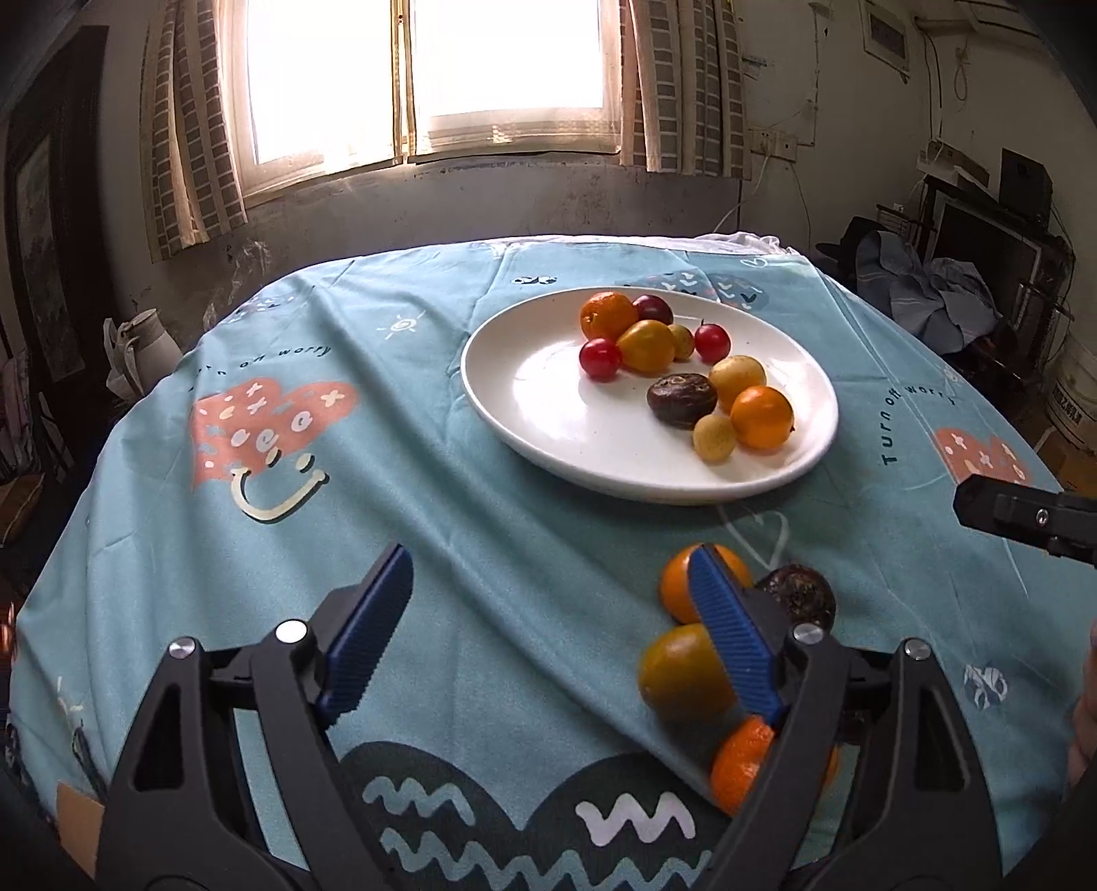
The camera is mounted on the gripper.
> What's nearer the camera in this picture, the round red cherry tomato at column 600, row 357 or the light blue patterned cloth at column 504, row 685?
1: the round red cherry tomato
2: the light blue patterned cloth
2
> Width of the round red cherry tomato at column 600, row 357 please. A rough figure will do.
3 centimetres.
